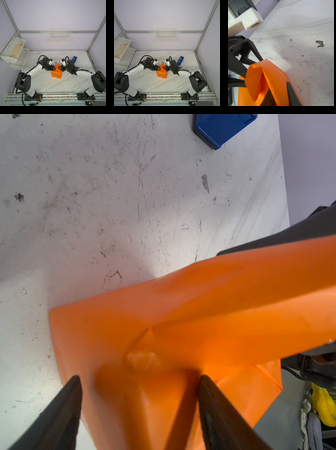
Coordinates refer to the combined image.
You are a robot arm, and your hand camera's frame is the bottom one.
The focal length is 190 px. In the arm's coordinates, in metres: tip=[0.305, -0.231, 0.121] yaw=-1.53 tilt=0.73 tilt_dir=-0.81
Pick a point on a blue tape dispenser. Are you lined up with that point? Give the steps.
Blue tape dispenser: pixel (220, 128)
Where the gripper would land if lowered straight down: (139, 389)
Gap right in the image ~ 0.190 m
Gap up in the image ~ 0.246 m
Image right, in the arm's axes = (cos(yaw), sin(yaw)) = (cos(-1.53), sin(-1.53)) = (0.041, -0.999)
Image up, in the arm's axes = (-sin(yaw), cos(yaw)) = (0.999, 0.041)
Move = gap right * image right + gap up * image up = 0.190 * (0.041, -0.999) + 0.246 * (0.999, 0.041) = (0.254, -0.180) m
Goal = tip + move = (0.305, -0.231) + (0.254, -0.180) = (0.559, -0.411) m
Distance to move = sqrt(0.254**2 + (-0.180)**2) = 0.311 m
Lined up (within 0.02 m)? 0.311 >= 0.02, so no
